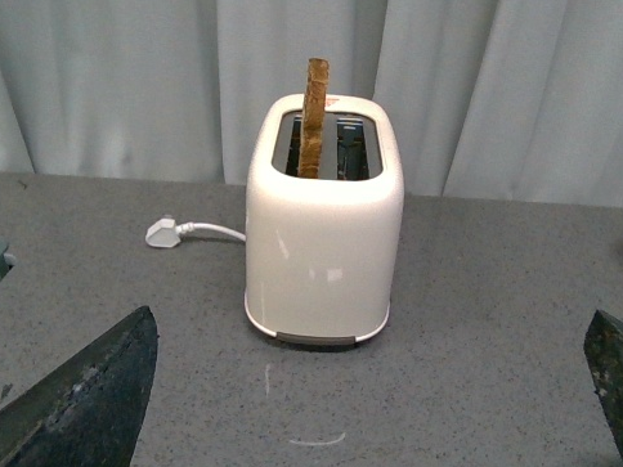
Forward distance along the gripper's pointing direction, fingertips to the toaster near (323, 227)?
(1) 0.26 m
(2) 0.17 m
1
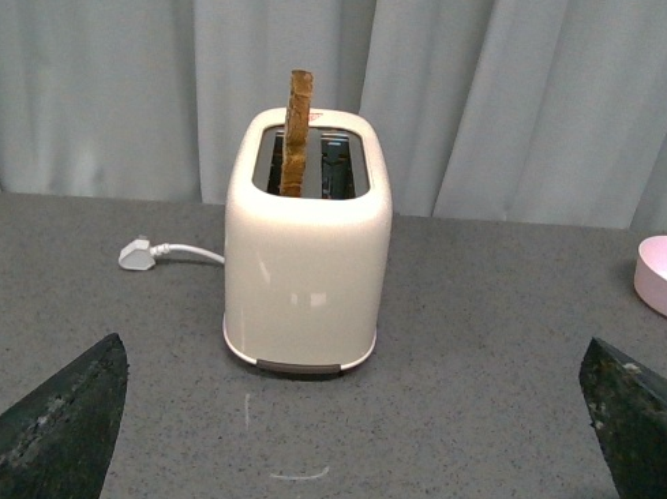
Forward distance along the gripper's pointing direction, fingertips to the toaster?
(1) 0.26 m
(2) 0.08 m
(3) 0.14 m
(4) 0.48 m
1
